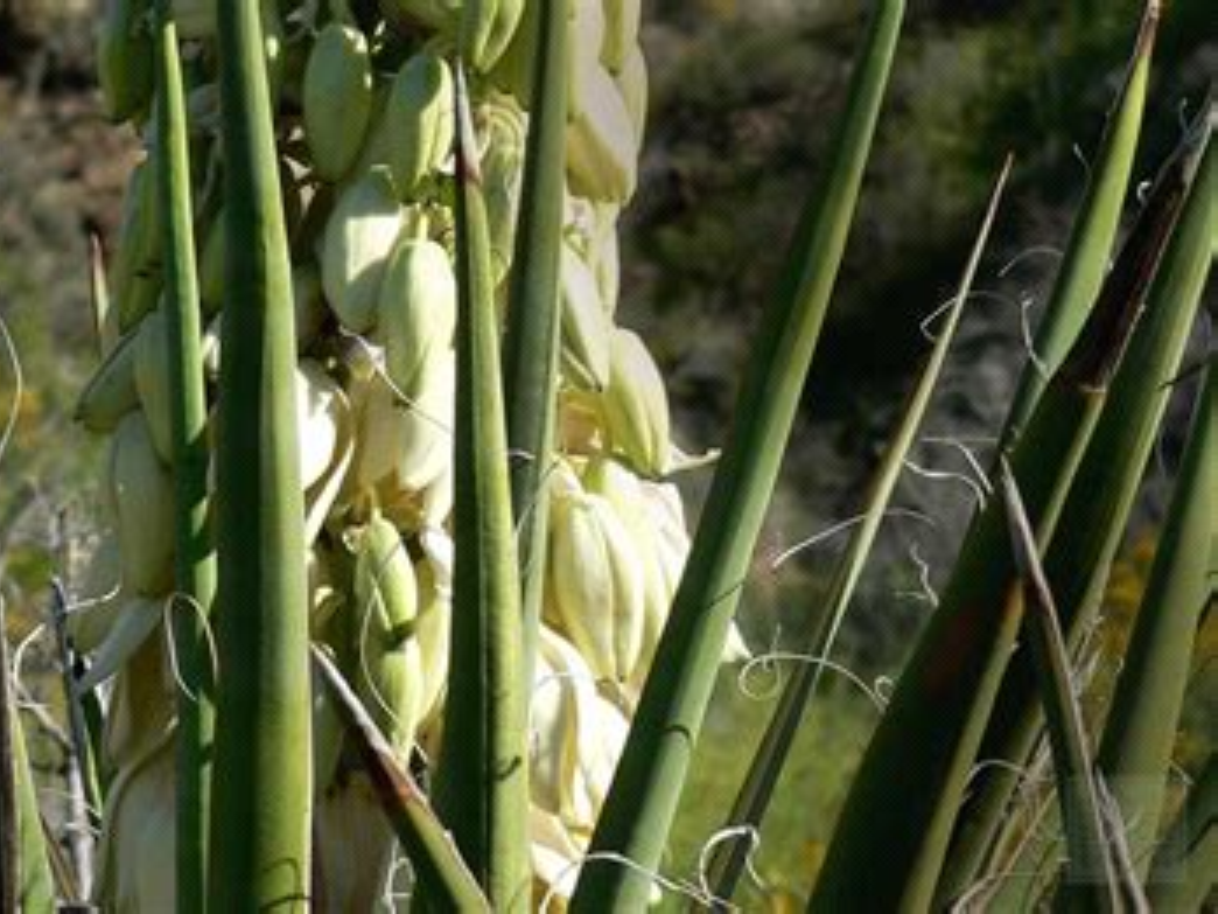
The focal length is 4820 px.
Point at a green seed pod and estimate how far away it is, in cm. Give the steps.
Pixel: (386, 632)
Opposite edges: (376, 516), (400, 754)
Size in pixels = √((400 − 376)² + (754 − 516)²) = 239 px
True size ≈ 6.5 cm
Distance from the camera = focal length × true size ÷ size in pixels = 4820 × 6.5 ÷ 239 = 131.1 cm
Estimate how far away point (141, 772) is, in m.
1.364
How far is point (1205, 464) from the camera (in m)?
1.294
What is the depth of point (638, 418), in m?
1.357
